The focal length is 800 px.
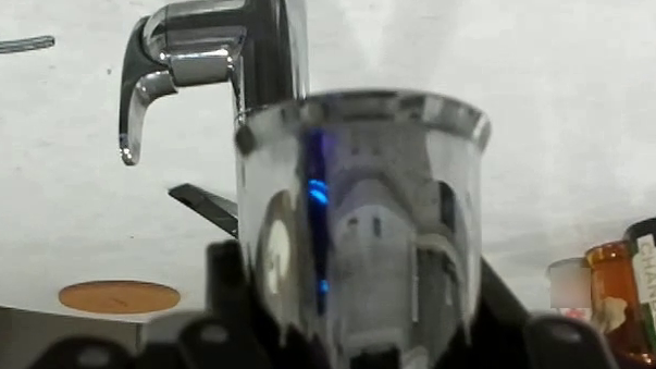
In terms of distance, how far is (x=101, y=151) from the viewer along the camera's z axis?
0.702 metres

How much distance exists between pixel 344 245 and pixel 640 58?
55.0 cm

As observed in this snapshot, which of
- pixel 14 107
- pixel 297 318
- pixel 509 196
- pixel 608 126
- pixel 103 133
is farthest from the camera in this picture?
pixel 509 196

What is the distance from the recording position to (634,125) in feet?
2.458

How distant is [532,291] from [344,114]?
1293 millimetres

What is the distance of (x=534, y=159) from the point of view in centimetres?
81.0

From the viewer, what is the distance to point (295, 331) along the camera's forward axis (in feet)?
0.439

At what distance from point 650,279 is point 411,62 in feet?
1.791

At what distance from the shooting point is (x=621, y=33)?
59.1 cm

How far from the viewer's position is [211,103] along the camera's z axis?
638 mm

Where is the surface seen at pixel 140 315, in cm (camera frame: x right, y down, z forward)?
(-32.7, 22.9, 136.4)

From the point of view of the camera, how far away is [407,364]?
13.4 centimetres

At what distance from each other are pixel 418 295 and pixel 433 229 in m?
0.012

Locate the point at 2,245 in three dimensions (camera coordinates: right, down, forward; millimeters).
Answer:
(-403, 75, 943)

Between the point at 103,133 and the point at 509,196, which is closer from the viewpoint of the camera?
the point at 103,133

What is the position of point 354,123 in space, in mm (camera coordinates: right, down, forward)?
(4, -11, 143)

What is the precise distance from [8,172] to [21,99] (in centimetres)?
15.9

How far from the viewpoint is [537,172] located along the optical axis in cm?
84.4

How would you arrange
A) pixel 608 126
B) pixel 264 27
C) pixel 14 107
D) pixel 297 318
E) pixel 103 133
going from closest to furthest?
pixel 297 318 < pixel 264 27 < pixel 14 107 < pixel 103 133 < pixel 608 126

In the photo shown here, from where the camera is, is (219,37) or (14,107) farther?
(14,107)

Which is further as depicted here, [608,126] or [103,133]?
[608,126]

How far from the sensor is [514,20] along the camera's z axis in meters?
0.559
